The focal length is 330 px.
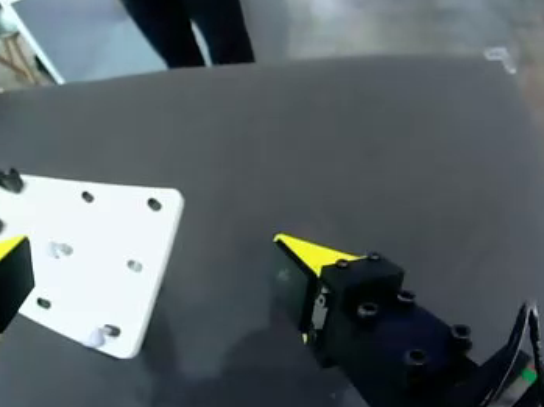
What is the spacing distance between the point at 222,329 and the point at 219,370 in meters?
0.033

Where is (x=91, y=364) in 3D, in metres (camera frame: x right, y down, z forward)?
(-0.136, 0.147, 0.229)

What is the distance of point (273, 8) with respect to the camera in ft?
4.795

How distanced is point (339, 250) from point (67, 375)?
248 millimetres

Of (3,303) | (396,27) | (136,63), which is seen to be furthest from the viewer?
(136,63)

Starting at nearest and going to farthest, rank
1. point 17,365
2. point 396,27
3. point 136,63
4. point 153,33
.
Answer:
point 17,365 → point 153,33 → point 396,27 → point 136,63

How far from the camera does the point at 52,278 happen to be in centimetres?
26.3

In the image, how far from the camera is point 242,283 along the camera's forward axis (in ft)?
0.842

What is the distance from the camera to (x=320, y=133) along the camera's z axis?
312 mm

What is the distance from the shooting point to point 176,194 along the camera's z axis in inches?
11.60

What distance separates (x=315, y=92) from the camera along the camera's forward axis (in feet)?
1.105

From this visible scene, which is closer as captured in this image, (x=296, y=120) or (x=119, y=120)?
(x=296, y=120)

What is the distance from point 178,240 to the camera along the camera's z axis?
11.00 inches

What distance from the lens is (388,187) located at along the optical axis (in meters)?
0.274

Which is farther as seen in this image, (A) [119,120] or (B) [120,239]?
(A) [119,120]

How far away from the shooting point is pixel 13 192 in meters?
0.319

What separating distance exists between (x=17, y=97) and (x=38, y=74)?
1.914m

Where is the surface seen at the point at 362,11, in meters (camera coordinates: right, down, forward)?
(0.538, -0.930, 1.476)

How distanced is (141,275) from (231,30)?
78.6cm

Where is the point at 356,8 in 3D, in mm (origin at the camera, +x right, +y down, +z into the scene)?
(515, -963, 1498)

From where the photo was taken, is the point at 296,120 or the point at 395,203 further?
the point at 296,120

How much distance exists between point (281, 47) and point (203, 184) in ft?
4.406

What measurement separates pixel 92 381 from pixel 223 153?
0.245m
